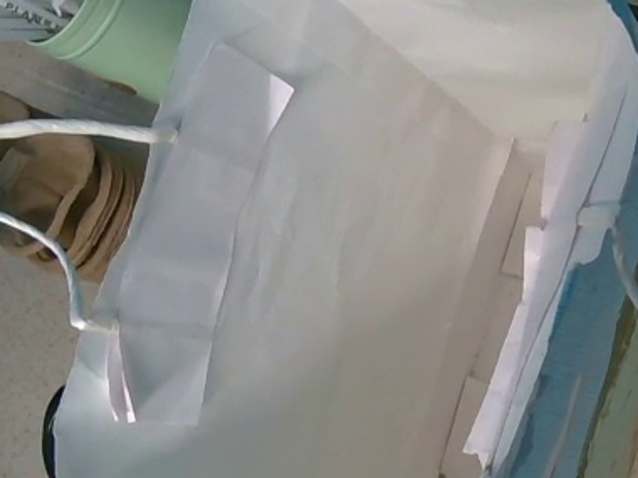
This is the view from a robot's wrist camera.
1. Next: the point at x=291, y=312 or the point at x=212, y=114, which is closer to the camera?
The point at x=212, y=114.
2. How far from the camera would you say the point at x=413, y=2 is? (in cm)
23.3cm.
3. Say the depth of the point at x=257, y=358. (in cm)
26.8cm.
